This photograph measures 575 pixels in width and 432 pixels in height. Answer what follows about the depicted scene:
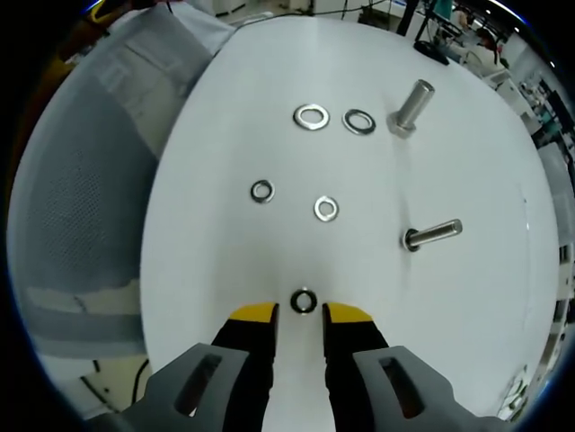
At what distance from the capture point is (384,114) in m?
0.172

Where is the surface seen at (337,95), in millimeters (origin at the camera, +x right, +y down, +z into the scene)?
(48, -139, 177)

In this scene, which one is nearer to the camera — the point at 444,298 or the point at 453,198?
the point at 444,298

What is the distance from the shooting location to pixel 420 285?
0.129 metres

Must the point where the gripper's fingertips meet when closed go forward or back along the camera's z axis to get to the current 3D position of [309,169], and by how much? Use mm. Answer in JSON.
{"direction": "forward", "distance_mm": 28}

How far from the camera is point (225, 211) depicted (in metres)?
0.145

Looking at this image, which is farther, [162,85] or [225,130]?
[162,85]

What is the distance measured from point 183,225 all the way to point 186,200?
23mm

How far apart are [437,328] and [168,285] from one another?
0.247 meters

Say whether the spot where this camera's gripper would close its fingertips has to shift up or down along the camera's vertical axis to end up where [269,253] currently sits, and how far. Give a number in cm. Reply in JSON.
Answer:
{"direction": "up", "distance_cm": 3.7}

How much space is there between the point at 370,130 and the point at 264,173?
0.367 feet

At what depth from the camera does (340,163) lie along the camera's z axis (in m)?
0.155

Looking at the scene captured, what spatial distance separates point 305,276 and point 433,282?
0.116m

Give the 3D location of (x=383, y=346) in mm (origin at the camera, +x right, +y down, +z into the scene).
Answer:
(37, 53, 61)

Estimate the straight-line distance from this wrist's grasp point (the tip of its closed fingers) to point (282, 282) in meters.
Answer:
0.022

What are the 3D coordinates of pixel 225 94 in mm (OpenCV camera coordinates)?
(-82, -148, 181)

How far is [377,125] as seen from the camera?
16.7cm

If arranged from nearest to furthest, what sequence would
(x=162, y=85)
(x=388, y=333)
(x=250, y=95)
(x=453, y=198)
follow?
(x=388, y=333)
(x=453, y=198)
(x=250, y=95)
(x=162, y=85)

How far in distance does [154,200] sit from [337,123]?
0.635ft

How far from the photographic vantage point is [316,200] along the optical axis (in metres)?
0.147

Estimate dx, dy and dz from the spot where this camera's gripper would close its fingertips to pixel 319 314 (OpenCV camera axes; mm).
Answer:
(14, 7, 1)

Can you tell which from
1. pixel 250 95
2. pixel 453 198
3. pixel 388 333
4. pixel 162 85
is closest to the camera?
pixel 388 333

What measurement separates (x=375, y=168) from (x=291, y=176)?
0.244ft

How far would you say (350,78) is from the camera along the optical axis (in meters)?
0.188

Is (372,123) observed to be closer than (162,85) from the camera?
Yes

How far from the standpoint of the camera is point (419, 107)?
0.125 m

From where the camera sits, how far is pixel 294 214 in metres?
0.144
